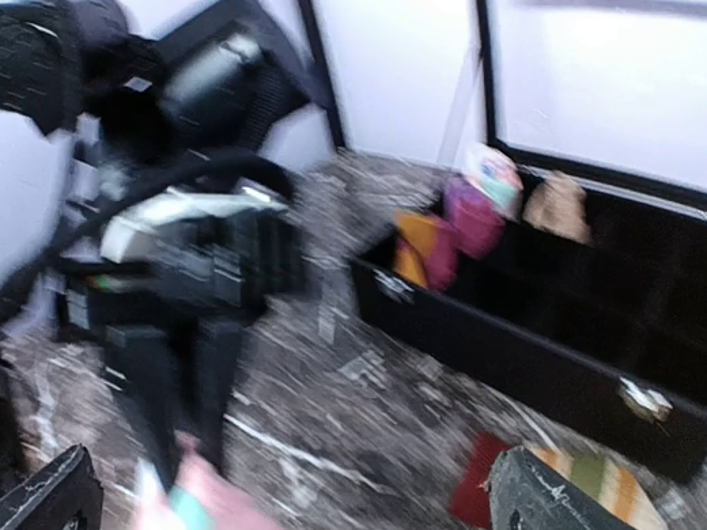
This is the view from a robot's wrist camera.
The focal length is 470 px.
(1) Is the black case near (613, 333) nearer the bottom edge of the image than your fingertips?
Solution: No
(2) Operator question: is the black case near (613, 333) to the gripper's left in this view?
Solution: No
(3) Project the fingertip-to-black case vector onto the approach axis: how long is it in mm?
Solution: 186
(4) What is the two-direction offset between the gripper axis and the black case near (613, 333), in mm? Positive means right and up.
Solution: (251, -109)
